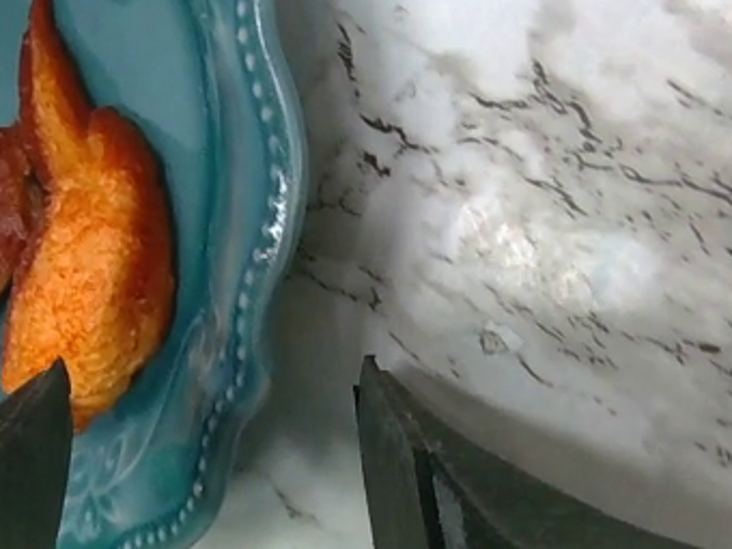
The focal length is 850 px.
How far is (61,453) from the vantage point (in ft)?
0.436

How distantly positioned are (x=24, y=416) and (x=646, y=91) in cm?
9.7

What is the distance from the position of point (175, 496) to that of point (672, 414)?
0.092 m

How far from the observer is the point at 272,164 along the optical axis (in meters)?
0.134

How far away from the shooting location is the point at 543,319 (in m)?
0.133

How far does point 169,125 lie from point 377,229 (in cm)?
5.2

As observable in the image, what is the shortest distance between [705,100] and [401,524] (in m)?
0.068

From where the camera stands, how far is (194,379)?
160 millimetres

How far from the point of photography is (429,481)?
0.318 feet

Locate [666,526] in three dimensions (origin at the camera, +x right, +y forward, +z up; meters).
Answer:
(0.041, 0.124, -0.035)

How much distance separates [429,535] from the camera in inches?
3.69

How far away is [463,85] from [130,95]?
0.258ft

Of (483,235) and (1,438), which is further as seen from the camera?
(483,235)

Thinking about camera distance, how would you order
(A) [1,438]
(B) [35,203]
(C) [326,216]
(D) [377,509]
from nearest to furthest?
(A) [1,438]
(D) [377,509]
(C) [326,216]
(B) [35,203]

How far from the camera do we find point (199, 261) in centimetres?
17.0

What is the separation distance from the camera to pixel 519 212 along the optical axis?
5.27 inches

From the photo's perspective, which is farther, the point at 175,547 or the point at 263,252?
the point at 175,547

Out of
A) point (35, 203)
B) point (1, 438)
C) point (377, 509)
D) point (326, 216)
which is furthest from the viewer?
point (35, 203)

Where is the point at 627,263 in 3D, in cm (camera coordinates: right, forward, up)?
(3.6, 12.4, 0.1)

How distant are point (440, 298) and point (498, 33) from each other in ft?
0.142

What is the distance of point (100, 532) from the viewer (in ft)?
0.599

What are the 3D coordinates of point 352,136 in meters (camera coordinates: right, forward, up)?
(-0.003, 0.154, 0.025)

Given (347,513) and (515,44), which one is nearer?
(515,44)
